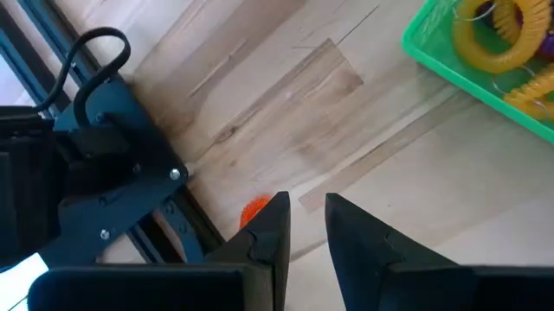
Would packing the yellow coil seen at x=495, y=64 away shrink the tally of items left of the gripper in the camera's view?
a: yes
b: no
b: no
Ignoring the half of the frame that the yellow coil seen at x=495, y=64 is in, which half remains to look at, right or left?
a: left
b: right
a: left
